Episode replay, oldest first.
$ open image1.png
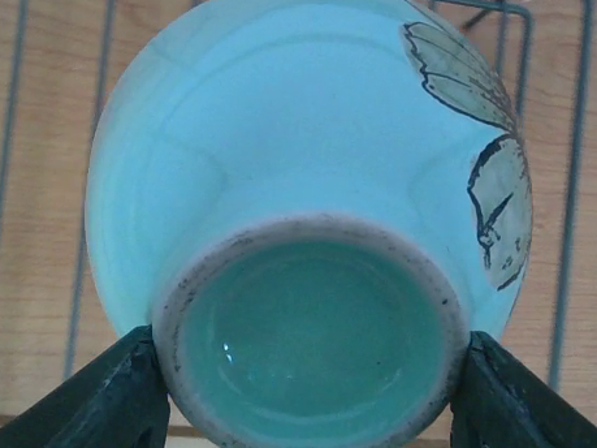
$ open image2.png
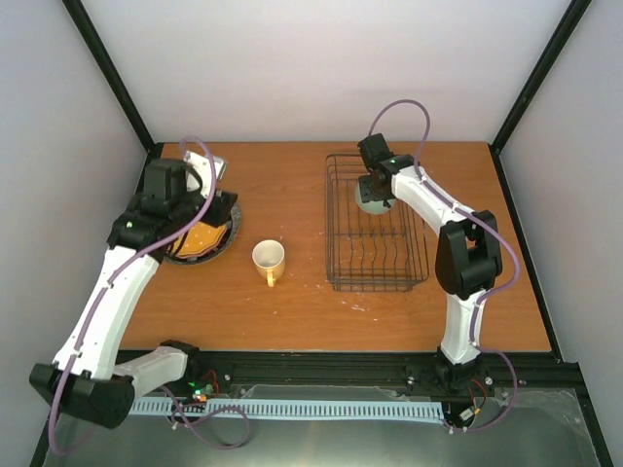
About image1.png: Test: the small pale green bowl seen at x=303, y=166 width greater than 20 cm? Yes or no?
No
